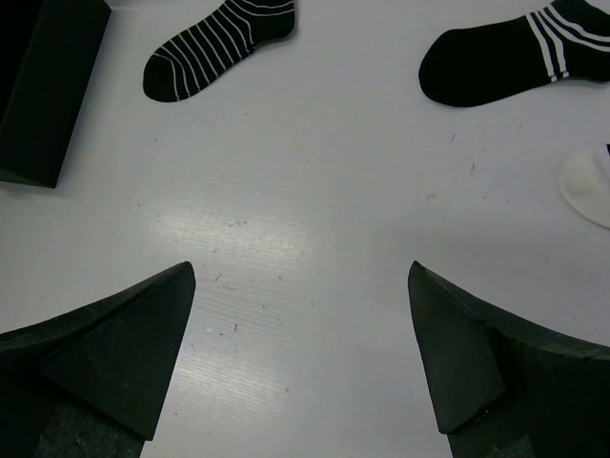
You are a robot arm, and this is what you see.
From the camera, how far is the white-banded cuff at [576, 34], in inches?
14.0

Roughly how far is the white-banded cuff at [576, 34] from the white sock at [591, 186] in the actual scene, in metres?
0.151

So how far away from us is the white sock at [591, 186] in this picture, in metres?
0.329

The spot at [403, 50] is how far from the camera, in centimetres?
39.1

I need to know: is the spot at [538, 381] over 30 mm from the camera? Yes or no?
yes

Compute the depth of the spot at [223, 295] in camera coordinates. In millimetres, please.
368

